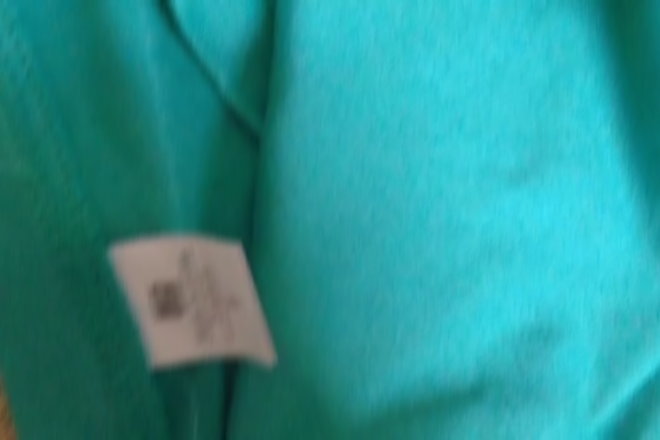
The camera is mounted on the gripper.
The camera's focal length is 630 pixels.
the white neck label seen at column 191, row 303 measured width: 2 centimetres.
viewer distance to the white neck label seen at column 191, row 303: 10 centimetres.
